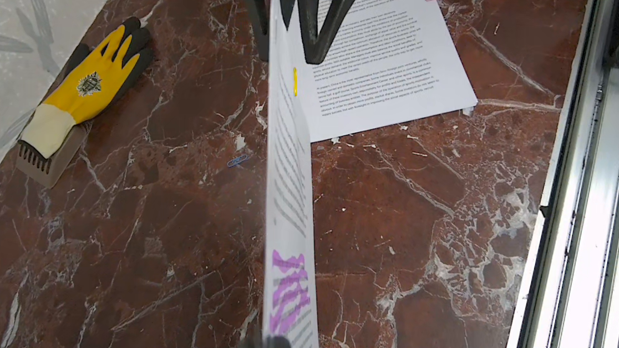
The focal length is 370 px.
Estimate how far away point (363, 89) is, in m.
0.479
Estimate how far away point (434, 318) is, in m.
0.365
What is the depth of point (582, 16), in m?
0.440
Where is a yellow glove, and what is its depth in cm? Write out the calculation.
Location: (110, 67)
Opposite edges: (21, 139), (146, 30)
Size in pixels = sqrt((146 - 21)^2 + (139 - 30)^2) = 166 px
Physical size ≈ 23.6 cm
Depth = focal length * physical size / size in pixels = 370 * 23.6 / 166 = 52.6 cm
